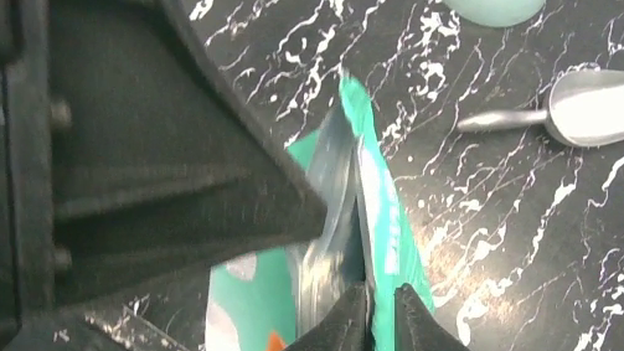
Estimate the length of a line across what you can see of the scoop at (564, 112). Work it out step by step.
True size ≈ 6.9 cm
Opposite edges: (564, 76), (564, 143)
Size in the image = 143 − 76 = 67 px
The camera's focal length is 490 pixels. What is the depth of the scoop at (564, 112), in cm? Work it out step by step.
Depth = focal length × true size ÷ size in the image = 490 × 6.9 ÷ 67 = 50.5 cm
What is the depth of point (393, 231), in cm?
15.2
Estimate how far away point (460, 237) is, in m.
0.511
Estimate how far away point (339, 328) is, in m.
0.105
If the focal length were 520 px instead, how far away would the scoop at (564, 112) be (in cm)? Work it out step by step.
Depth = focal length × true size ÷ size in the image = 520 × 6.9 ÷ 67 = 53.6 cm
